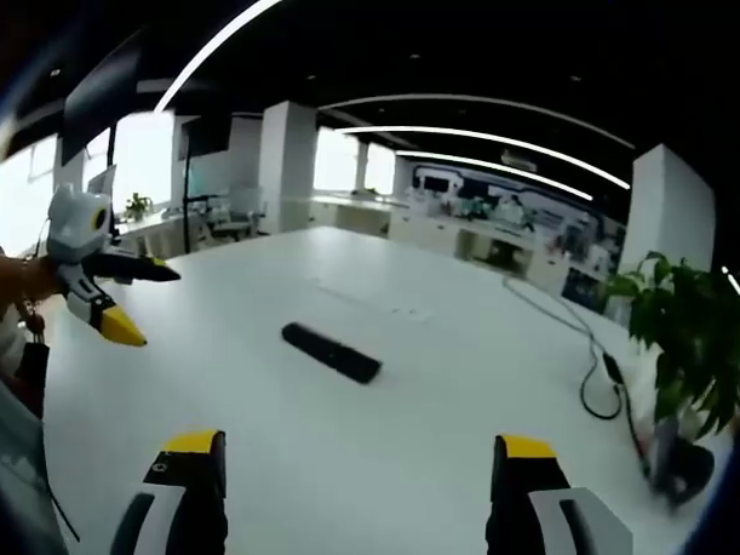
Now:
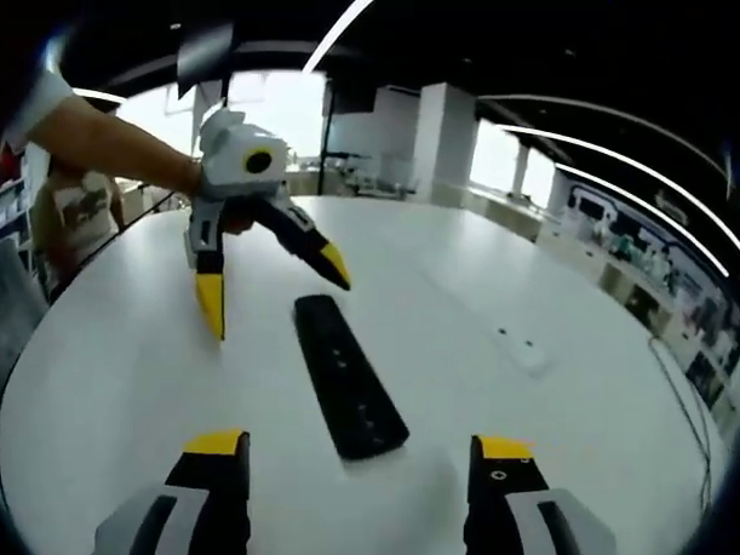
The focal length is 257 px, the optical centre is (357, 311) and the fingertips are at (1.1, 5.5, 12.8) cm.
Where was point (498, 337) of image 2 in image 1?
[393, 312]
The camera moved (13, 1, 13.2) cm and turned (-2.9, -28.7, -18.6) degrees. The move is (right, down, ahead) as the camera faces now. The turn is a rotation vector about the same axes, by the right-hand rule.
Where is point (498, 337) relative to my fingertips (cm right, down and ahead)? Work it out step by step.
In image 1: (393, 312)
Lens distortion: too large to triangulate
Estimated depth ≈ 24.0 cm
Right of the camera ≈ 14.8 cm
Down from the camera ≈ 2.7 cm
From the fingertips = (right, down, depth) − fingertips = (14.8, 2.7, 24.0) − (1.1, 5.5, 12.8) = (13.7, -2.8, 11.2) cm
Between the fingers? no
